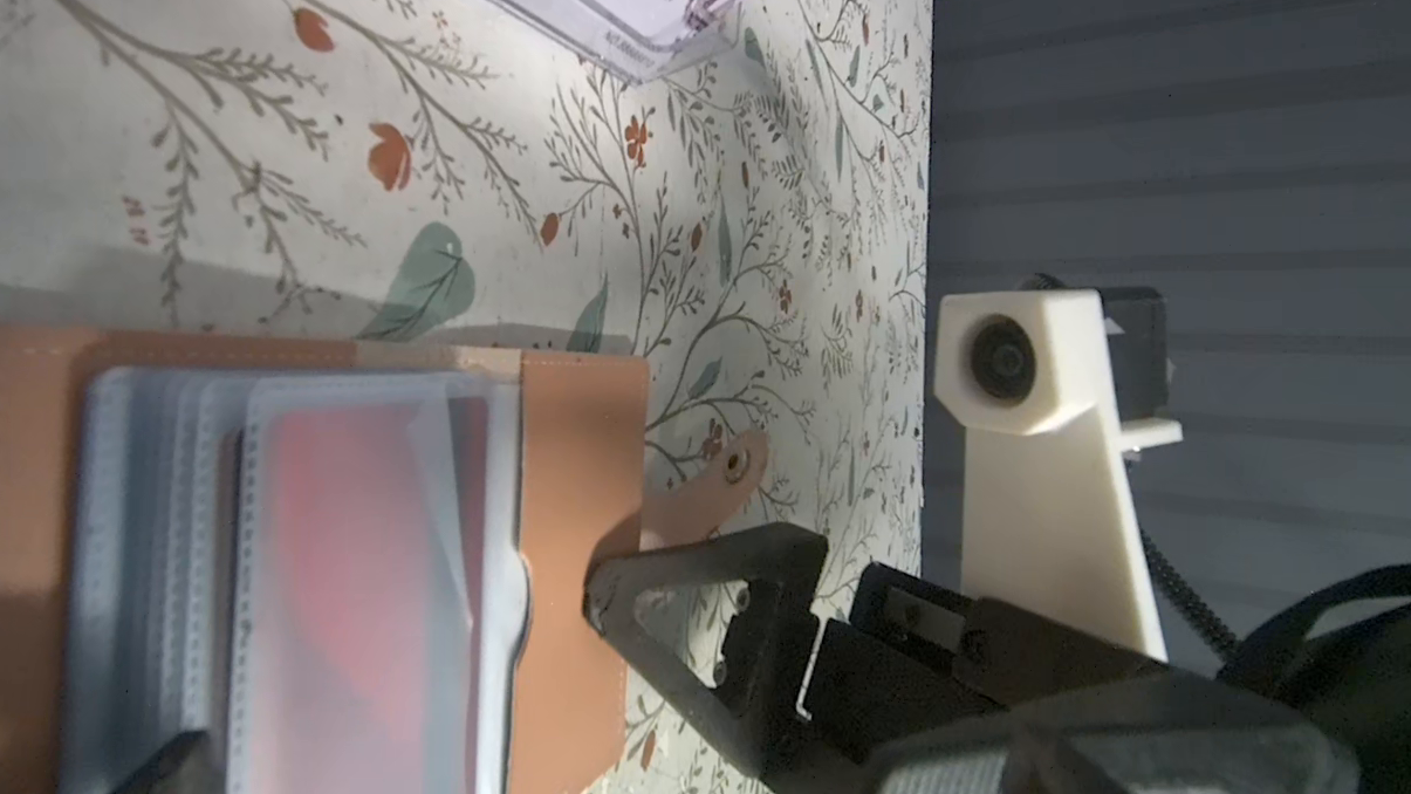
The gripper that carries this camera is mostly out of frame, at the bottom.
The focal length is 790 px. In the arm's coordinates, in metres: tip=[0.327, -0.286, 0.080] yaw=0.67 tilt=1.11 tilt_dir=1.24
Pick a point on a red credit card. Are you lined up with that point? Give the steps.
Red credit card: pixel (358, 588)
Going straight down, the gripper lands at: (333, 696)
Offset right in the picture ≈ 0.005 m
Offset up in the picture ≈ 0.014 m
Picture right, in the arm's axes = (cos(yaw), sin(yaw)) = (cos(0.67), sin(0.67)) = (0.784, 0.621)
Picture up, in the arm's axes = (-sin(yaw), cos(yaw)) = (-0.621, 0.784)
Move = offset right · picture right + offset up · picture up = 0.005 · (0.784, 0.621) + 0.014 · (-0.621, 0.784) = (-0.005, 0.014) m
New position = tip + move = (0.327, -0.286) + (-0.005, 0.014) = (0.322, -0.272) m
Length of the move = √((-0.005)² + 0.014²) = 0.015 m
Lined up (within 0.02 m)? 0.015 < 0.02, so yes
